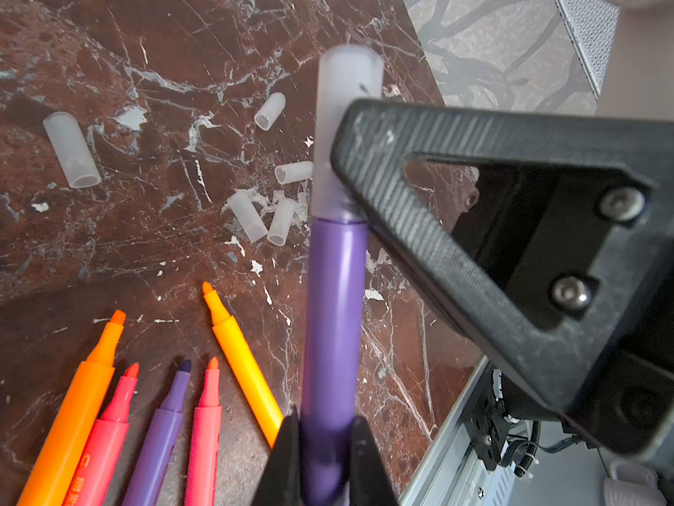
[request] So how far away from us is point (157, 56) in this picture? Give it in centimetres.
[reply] It's roughly 22.9 cm from the lens.
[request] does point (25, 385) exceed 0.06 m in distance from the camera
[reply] yep
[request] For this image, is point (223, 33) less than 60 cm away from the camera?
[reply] yep
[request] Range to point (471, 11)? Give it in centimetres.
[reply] Somewhere near 61.4 cm.
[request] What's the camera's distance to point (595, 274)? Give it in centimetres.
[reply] 7.3 cm or so.
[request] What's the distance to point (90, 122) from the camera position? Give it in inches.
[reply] Its depth is about 7.4 in.
